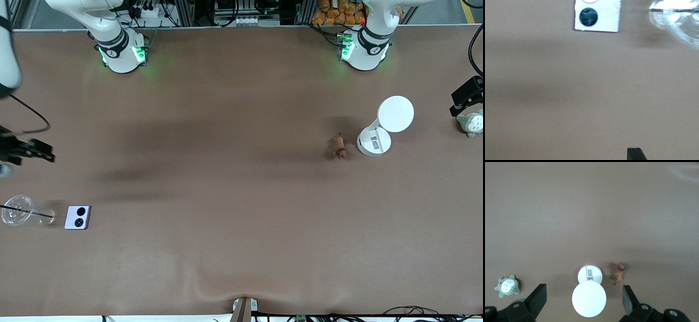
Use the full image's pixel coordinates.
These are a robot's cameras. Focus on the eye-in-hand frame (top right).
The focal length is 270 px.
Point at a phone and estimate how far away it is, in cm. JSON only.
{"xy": [597, 5], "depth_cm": 46.3}
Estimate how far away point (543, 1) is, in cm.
47.1
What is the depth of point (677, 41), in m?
0.47
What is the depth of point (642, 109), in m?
0.49
